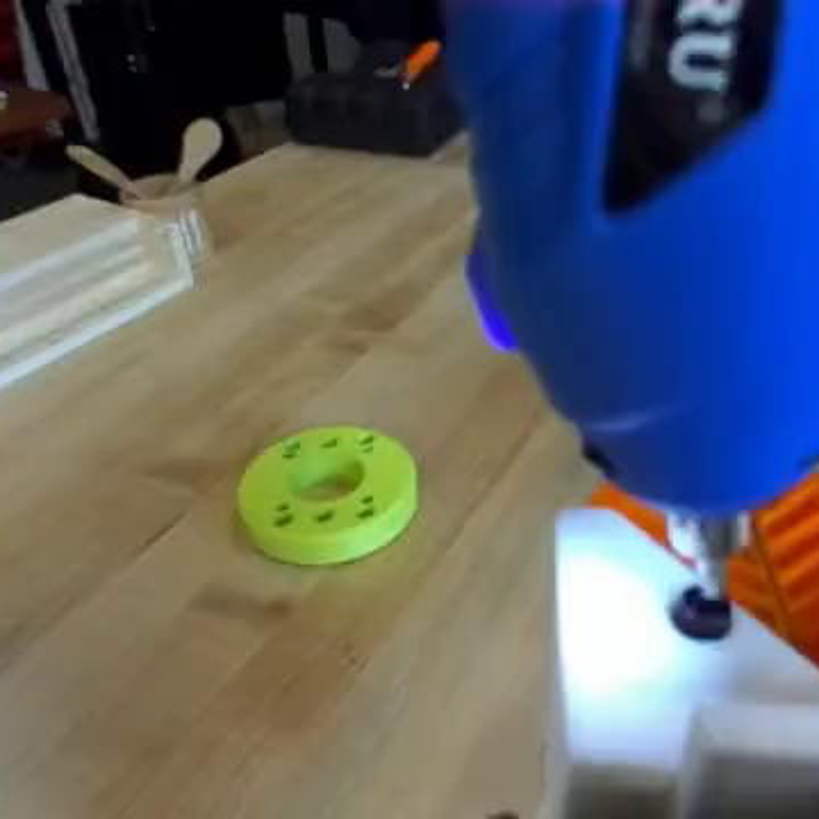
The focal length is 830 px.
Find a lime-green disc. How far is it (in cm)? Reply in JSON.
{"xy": [328, 485], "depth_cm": 43.2}
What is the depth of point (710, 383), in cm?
7.7
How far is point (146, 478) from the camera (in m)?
0.445
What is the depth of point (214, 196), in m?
0.764
